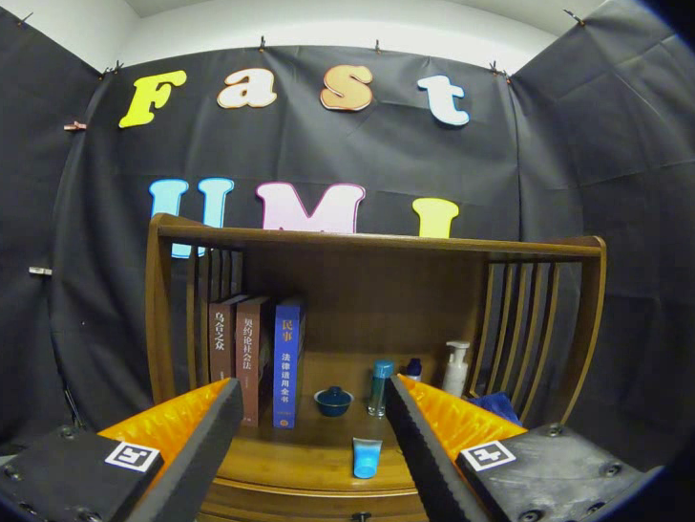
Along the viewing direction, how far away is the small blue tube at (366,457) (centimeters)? 38.0 centimeters
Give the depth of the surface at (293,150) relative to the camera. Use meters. 0.997 meters
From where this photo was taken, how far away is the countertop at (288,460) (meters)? 0.376 meters
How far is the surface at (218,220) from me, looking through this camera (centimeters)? 95.3 centimeters
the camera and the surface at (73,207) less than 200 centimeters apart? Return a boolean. true
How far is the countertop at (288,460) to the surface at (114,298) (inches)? 36.2 inches
